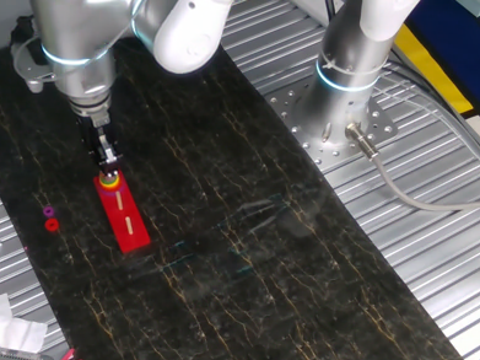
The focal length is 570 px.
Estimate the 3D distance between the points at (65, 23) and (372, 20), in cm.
49.2
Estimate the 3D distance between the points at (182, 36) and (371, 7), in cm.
35.6
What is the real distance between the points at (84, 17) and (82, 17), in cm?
0.2
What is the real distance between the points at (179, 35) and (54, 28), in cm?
17.2
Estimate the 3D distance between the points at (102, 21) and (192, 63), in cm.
13.1
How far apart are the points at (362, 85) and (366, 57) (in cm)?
7.6
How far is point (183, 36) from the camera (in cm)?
71.3
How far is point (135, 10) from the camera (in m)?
0.746
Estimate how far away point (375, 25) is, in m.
0.928
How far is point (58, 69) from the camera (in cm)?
81.8
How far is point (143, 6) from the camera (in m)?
0.736
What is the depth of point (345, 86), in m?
1.071
